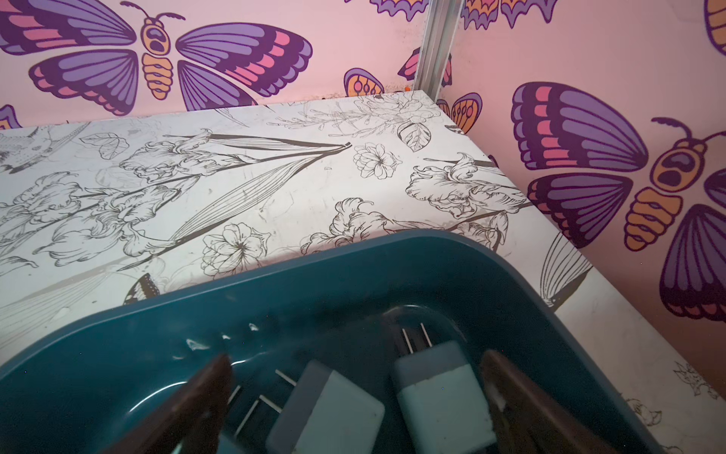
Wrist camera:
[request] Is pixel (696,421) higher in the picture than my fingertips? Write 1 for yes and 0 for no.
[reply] 0.
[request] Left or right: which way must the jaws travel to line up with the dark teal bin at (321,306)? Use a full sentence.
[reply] Aligning the TCP with the dark teal bin requires a shift to the left.
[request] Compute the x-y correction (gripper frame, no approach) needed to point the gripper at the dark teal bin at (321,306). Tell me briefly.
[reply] Go 0.024 metres left and 0.029 metres down.
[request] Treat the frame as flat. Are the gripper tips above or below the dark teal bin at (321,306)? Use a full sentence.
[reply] The gripper tips appear below the dark teal bin at (321,306) in the frame.
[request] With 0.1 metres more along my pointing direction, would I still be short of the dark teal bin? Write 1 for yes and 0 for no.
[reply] 0
